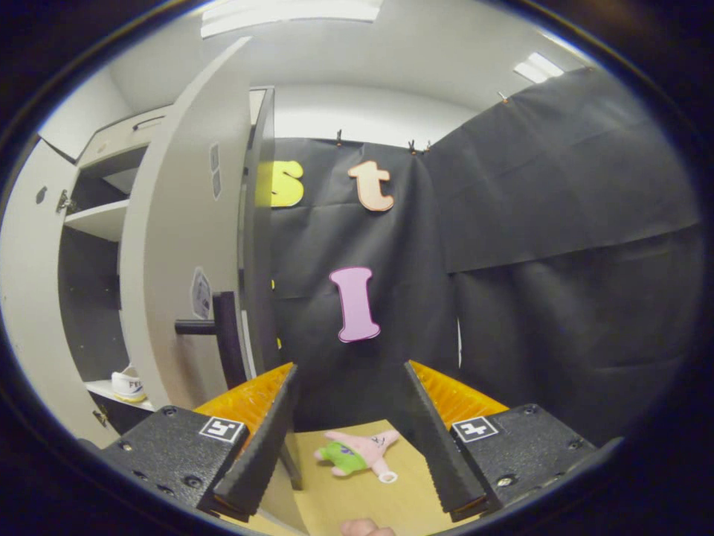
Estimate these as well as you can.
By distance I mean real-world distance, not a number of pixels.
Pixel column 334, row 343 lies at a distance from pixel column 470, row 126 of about 1.16 m.
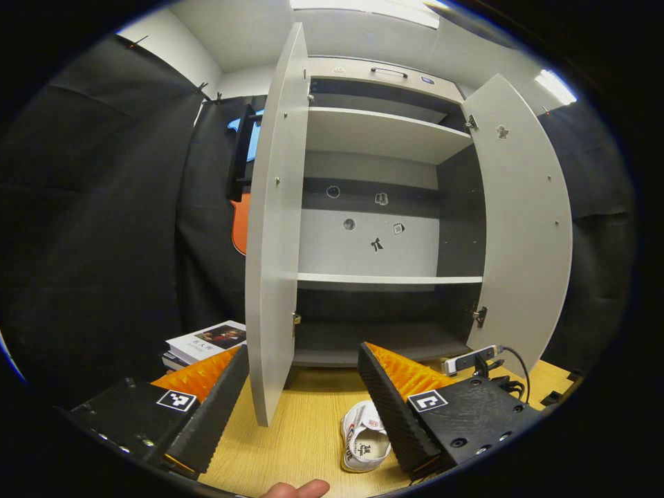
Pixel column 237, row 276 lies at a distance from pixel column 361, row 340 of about 0.55 m.
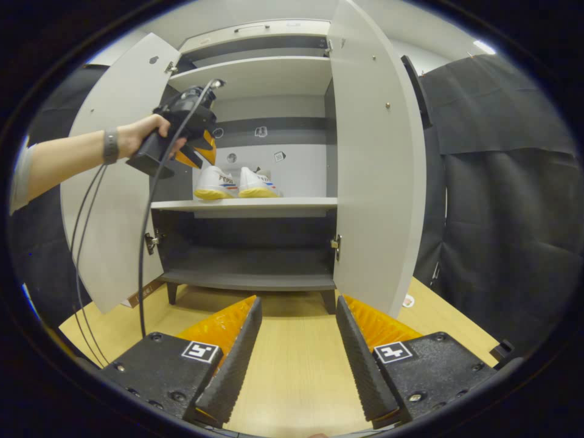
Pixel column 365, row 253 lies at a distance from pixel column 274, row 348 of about 0.30 m.
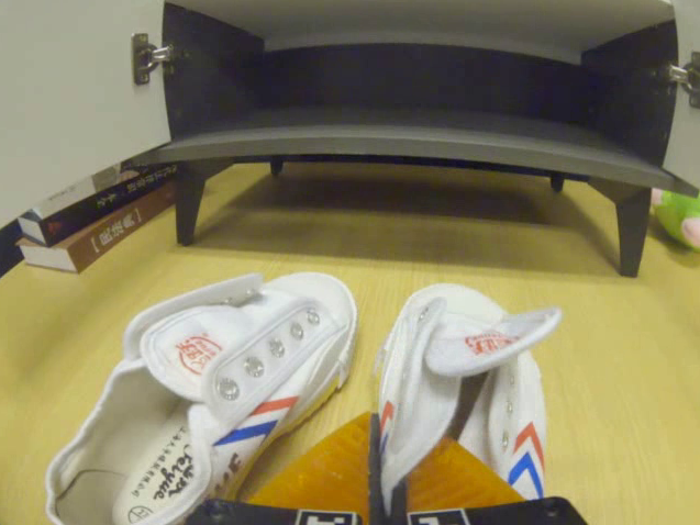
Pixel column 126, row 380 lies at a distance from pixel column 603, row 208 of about 0.56 m.
